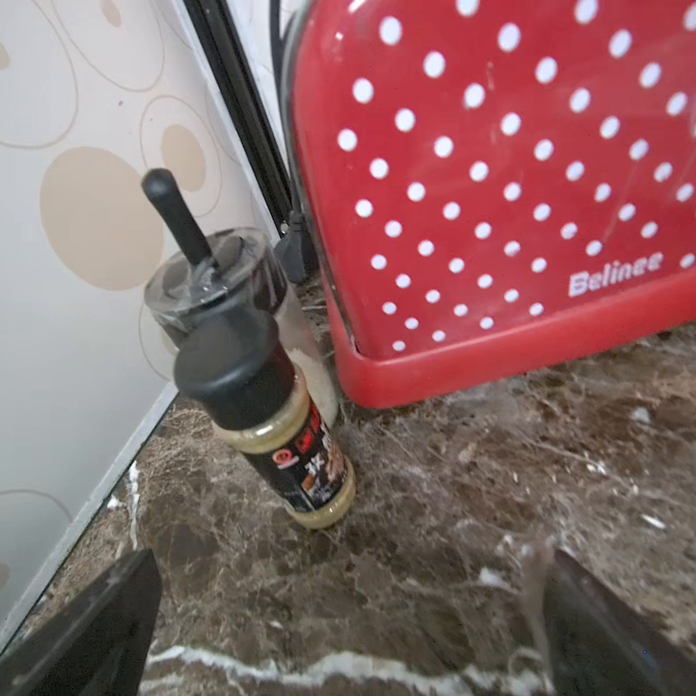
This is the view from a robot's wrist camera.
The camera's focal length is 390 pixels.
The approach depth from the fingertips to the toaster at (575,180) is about 10.1 cm.
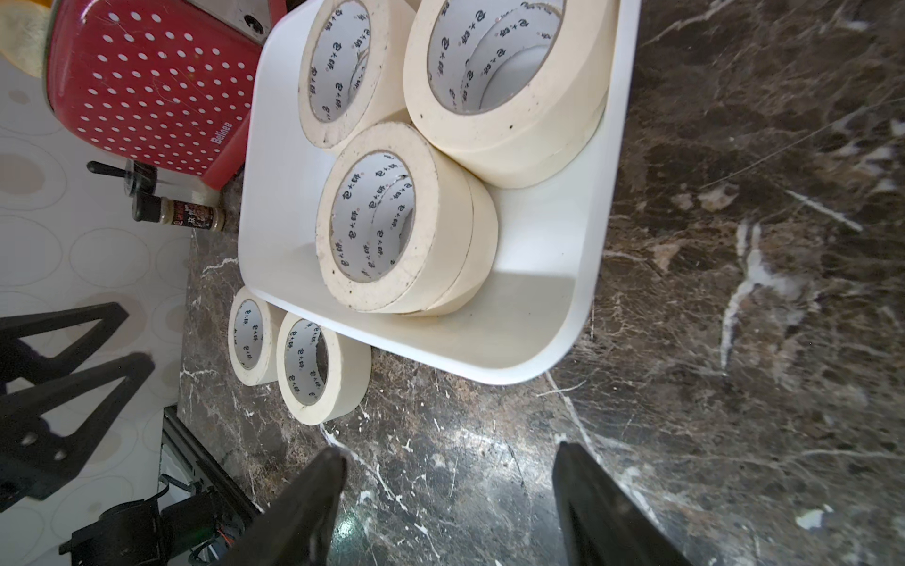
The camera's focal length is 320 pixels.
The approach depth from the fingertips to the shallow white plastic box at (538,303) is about 12.7 cm.
